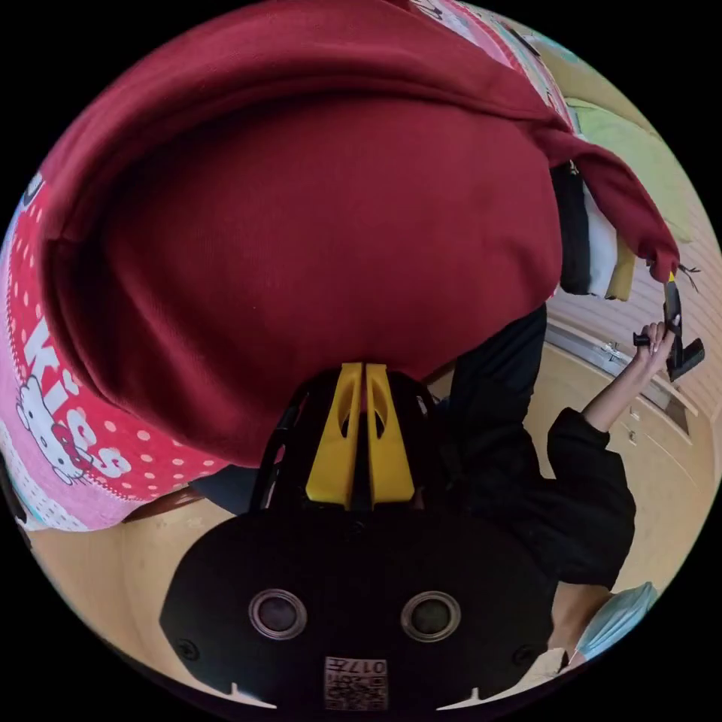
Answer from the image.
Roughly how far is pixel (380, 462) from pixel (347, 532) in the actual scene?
~1.2 in

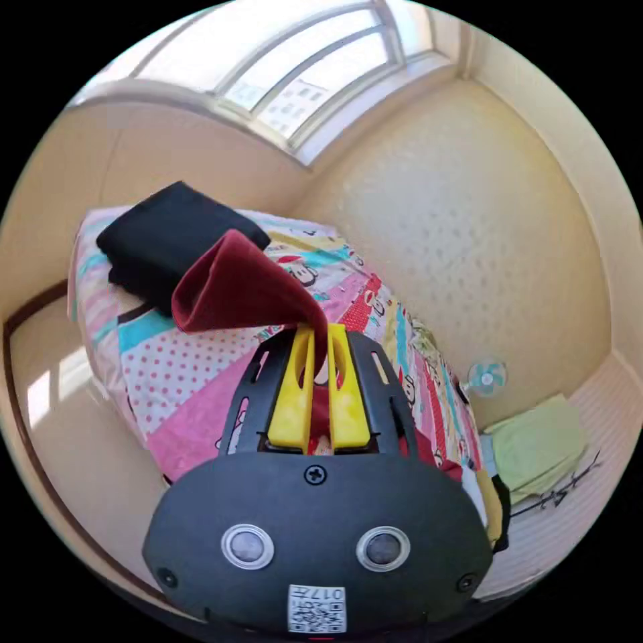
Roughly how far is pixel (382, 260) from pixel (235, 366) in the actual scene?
~57.7 in

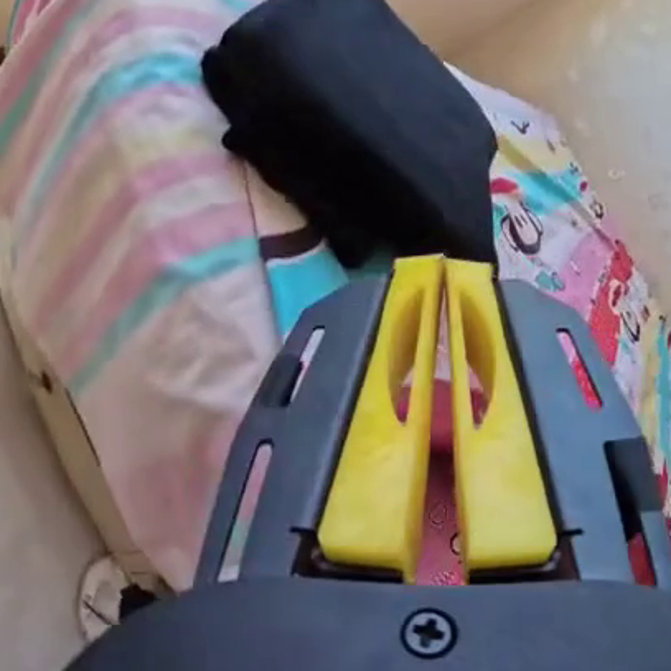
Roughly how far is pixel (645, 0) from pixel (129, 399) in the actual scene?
~75.2 in

